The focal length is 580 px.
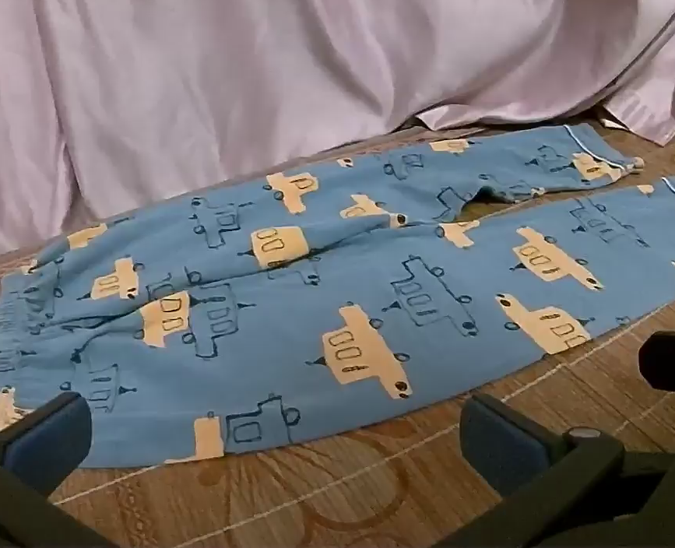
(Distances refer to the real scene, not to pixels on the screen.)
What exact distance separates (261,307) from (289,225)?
0.369 feet

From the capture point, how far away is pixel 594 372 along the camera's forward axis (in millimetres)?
382

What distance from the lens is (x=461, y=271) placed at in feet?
1.634

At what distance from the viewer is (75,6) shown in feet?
1.741

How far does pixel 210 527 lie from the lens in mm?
311

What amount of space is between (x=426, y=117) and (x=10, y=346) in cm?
56.0

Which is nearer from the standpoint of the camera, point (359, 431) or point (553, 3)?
point (359, 431)

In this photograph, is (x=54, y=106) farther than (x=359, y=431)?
Yes

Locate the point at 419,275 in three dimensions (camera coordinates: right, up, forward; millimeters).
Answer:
(70, -1, 501)

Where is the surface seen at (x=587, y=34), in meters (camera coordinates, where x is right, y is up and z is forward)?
(0.332, 0.304, 0.673)

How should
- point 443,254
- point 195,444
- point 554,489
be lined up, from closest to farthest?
point 554,489, point 195,444, point 443,254

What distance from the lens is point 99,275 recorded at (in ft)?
1.764

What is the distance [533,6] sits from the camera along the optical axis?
0.677 m

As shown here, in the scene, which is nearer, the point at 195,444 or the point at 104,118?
the point at 195,444

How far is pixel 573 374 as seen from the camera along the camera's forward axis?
0.384 meters

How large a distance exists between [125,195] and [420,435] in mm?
461

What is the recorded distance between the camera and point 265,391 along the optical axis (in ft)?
1.319

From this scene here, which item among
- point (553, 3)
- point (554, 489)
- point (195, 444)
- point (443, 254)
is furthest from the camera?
point (553, 3)

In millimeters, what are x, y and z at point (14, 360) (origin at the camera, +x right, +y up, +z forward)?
(-271, -76, 442)

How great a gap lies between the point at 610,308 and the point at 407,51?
0.414 metres

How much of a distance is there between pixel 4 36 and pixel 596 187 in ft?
2.176

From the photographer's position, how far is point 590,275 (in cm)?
47.2

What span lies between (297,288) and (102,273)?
19.5 centimetres
